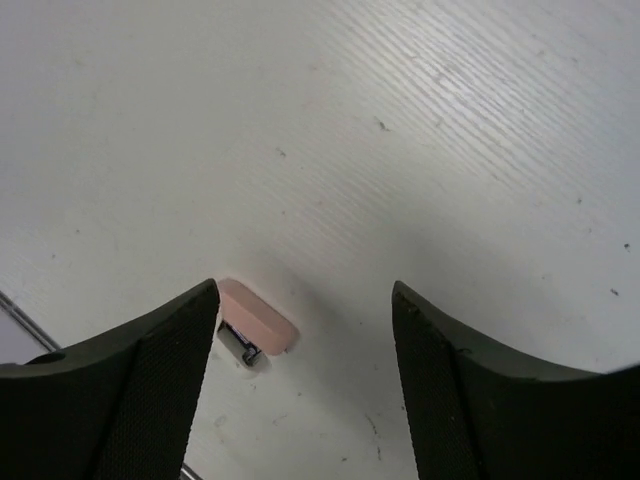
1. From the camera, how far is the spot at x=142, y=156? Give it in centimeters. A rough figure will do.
27 centimeters
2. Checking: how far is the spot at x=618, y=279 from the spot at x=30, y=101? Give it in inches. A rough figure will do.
16 inches
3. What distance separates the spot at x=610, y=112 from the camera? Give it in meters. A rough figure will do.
0.19 meters
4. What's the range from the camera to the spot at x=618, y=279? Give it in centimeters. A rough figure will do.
20 centimeters
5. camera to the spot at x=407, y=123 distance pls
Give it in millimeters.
214 millimeters
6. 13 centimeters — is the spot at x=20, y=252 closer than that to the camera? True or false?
false
